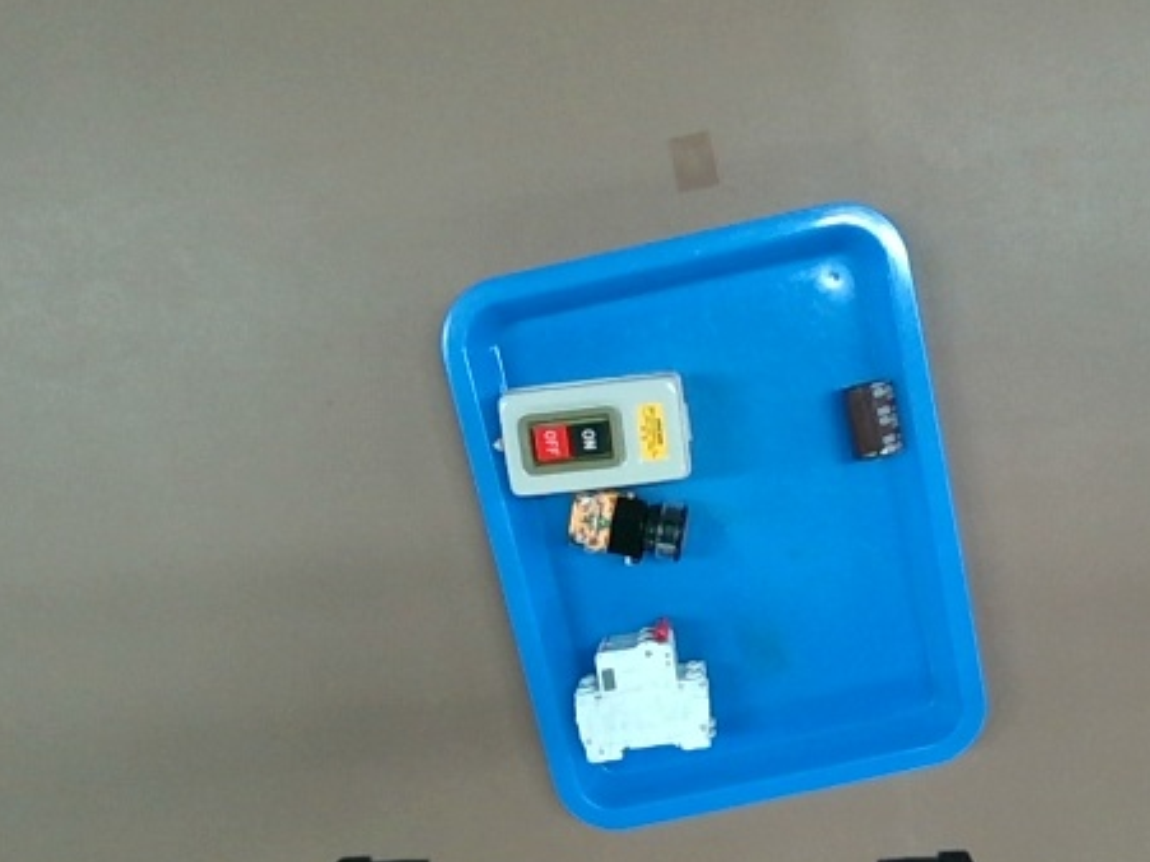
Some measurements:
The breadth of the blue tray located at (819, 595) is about 26.1cm.
